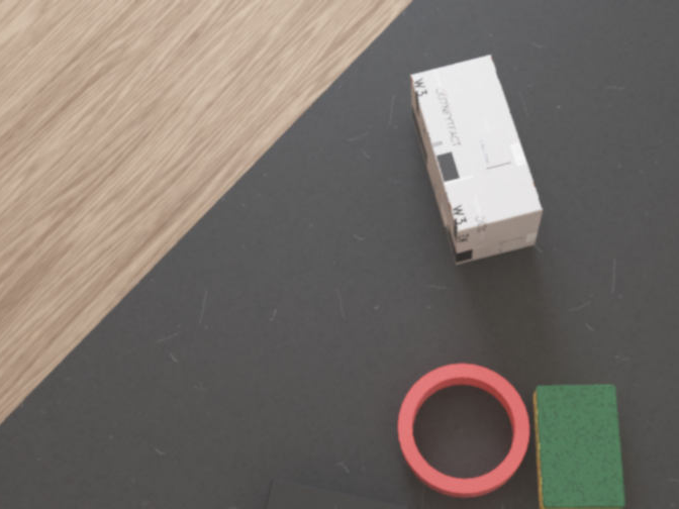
**What's the straight distance from the sponge near (578,447) over to the box near (475,160)? [inches]**
Close to 8.9 in.

**Work out how far the sponge near (578,447) is from the camera's viewpoint. [inches]**
Looks like 30.4 in.

**how far is pixel (519,229) from pixel (66,206) in real life
[inches]**
Straight line: 44.1 in.

**Give the 3D distance separating pixel (576,132) and pixel (556,460). [inches]**
Best guess: 11.0 in.

**Camera distance of pixel (519,229)? [inches]**
32.1 in or so.

**Which would the camera see as farther away: pixel (66,206) or pixel (576,132)?**
The farther one is pixel (66,206).

